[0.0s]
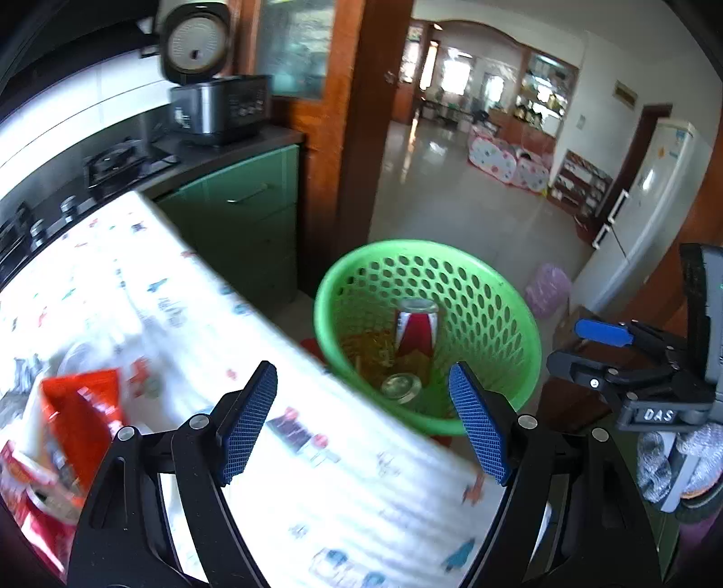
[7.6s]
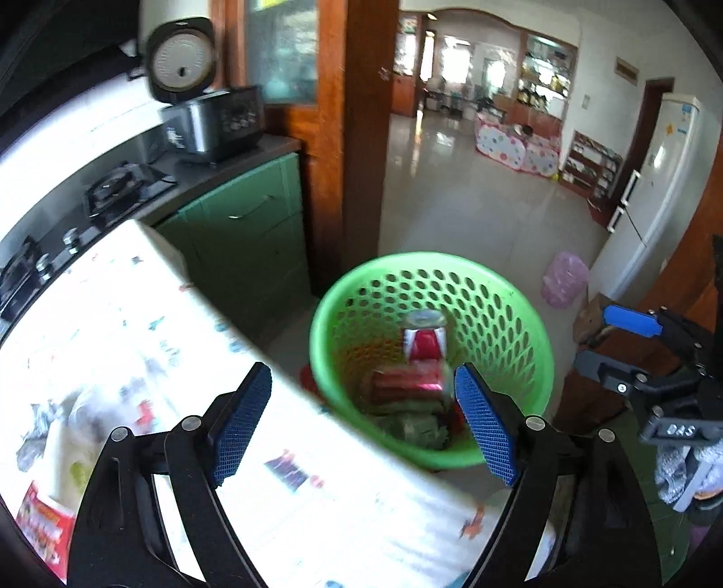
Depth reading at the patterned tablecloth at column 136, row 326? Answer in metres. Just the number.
0.244
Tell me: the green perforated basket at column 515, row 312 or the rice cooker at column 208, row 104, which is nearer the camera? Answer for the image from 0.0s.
green perforated basket
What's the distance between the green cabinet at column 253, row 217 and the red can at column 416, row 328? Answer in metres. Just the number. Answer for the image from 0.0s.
0.612
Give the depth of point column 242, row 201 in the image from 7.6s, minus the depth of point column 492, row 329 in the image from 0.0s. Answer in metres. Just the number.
0.284
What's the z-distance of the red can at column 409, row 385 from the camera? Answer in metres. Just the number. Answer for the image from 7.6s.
0.362
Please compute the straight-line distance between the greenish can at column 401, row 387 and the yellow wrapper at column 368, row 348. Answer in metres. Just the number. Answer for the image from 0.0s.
0.098
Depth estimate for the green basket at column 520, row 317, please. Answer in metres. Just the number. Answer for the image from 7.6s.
0.320
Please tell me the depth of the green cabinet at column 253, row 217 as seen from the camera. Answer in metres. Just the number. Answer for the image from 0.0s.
0.763
